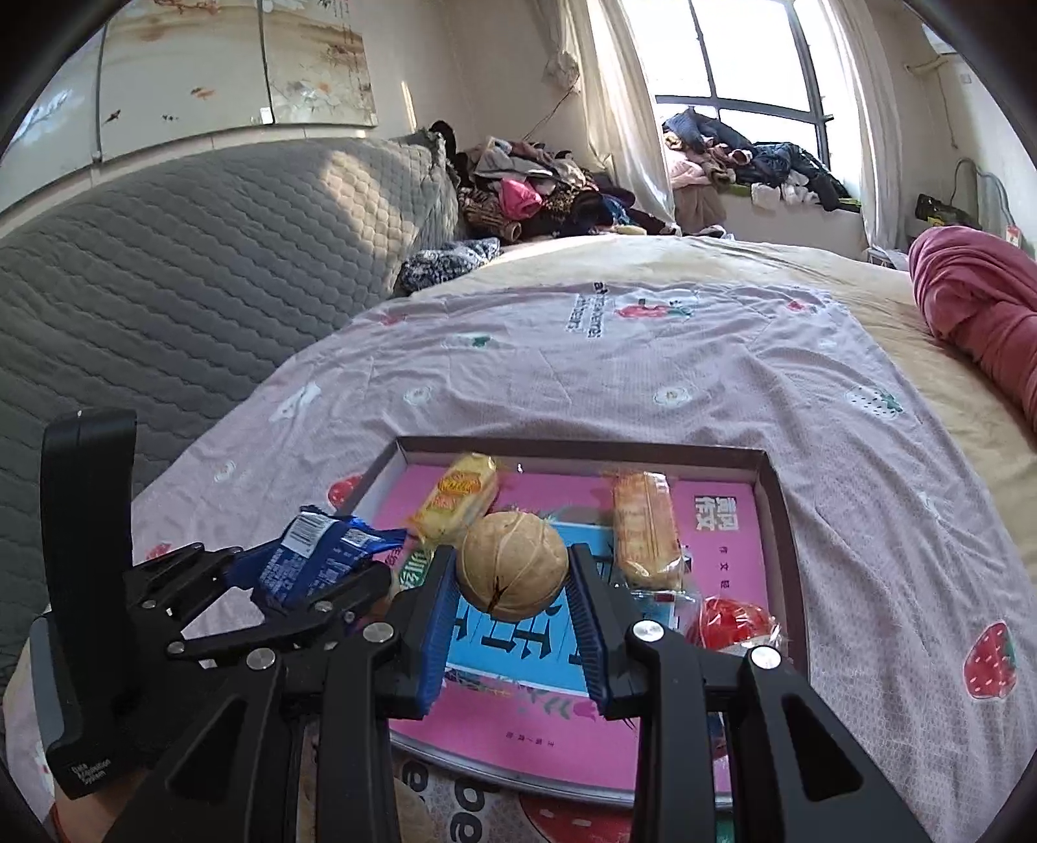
The camera is separated from the walnut by 4 inches.
